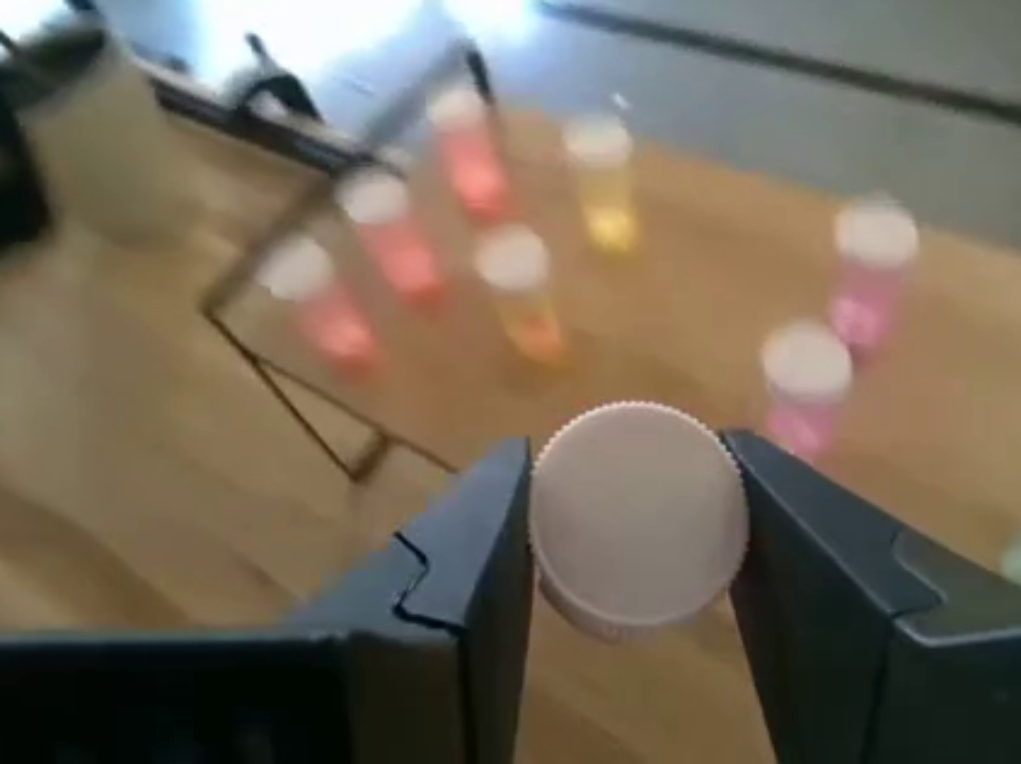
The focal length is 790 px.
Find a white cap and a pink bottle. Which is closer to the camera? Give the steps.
White cap: at (809, 366), depth ≈ 24.7 cm
Pink bottle: at (872, 228), depth ≈ 27.4 cm
Compare the depths: 24.7 < 27.4
Closer to the camera: white cap
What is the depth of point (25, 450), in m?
0.556
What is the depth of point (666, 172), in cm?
40.1
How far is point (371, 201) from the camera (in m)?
0.329
